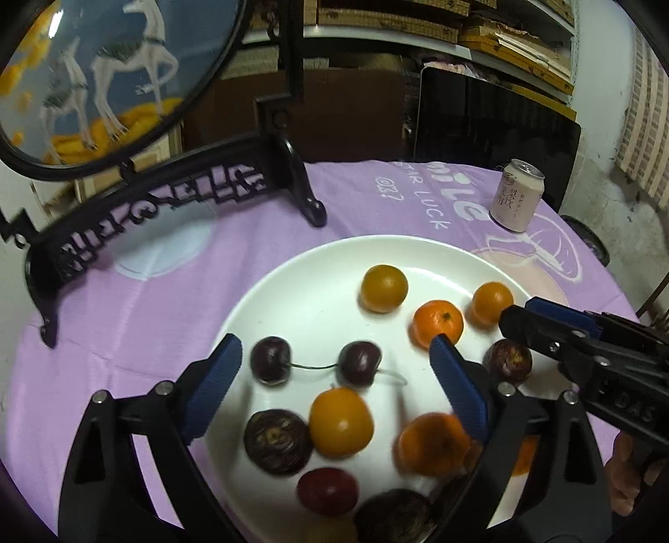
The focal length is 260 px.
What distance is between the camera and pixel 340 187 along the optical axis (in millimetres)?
347

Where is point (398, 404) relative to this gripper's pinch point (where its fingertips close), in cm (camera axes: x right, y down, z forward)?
(4.2, 5.8, 1.7)

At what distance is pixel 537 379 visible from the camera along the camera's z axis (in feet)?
0.458

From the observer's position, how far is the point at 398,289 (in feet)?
0.589

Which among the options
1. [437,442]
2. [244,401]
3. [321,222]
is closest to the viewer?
[437,442]

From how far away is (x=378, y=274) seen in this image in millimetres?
182

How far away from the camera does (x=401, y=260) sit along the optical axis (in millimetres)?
217

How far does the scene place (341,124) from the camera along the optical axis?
0.830 meters

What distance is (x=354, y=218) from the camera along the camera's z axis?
297 millimetres

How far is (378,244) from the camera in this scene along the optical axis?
21.6 cm

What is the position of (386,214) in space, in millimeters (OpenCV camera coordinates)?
(63, -62, 306)

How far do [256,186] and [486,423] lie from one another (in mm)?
315

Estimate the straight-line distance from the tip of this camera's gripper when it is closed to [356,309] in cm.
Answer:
7.0

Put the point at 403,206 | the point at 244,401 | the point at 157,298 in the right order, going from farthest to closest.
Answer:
1. the point at 403,206
2. the point at 157,298
3. the point at 244,401

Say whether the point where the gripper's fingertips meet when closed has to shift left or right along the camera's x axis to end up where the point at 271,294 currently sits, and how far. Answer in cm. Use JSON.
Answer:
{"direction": "left", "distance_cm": 4.5}

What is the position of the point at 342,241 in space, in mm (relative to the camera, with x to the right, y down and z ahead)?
(6, -19, 212)

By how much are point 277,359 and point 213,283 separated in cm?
12.1

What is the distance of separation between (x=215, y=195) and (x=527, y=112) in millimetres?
1163

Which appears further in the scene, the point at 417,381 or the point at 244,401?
the point at 417,381

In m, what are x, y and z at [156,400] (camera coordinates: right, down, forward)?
(-0.059, 0.045, 0.062)

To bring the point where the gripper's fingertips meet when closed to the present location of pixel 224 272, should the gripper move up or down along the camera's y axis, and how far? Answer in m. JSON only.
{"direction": "up", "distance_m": 0.027}

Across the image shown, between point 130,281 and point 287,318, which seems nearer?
point 287,318

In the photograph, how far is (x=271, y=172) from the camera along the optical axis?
290 mm

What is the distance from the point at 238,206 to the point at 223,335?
8.35 inches

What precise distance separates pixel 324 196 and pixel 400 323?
0.201 m

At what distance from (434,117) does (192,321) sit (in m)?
0.933
